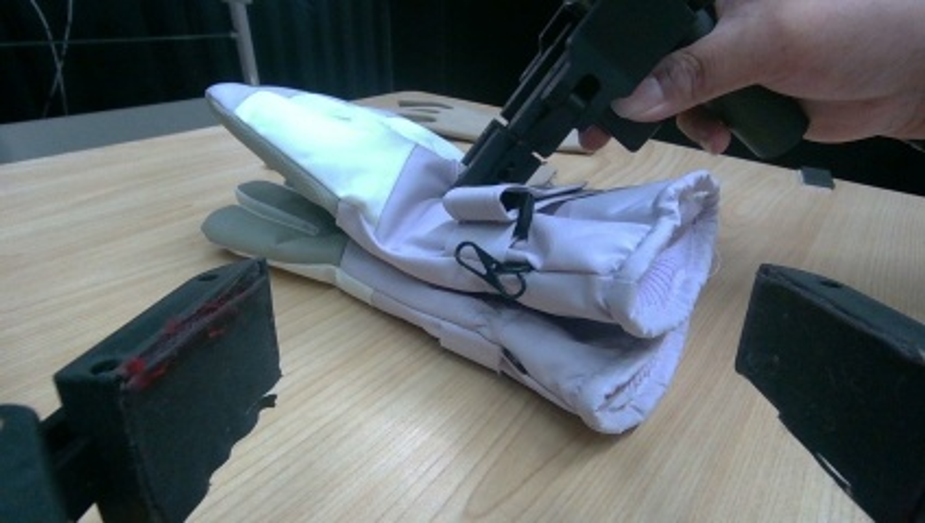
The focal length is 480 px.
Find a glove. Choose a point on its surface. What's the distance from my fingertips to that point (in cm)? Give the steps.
Where the fingertips would meet: at (502, 293), depth ≈ 11.4 cm
Glove: at (598, 256), depth ≈ 14.6 cm
Ahead = object depth - fingertip depth = 14.6 - 11.4 = 3.2 cm
Right of the fingertips ≈ 3.2 cm
Down from the fingertips ≈ -0.9 cm
Total distance = √(ahead² + right² + down²) = √(3.2² + 3.2² + (-0.9)²) = 4.6 cm
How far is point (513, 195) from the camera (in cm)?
16.7
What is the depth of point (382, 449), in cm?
15.7
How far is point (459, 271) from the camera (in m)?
0.18
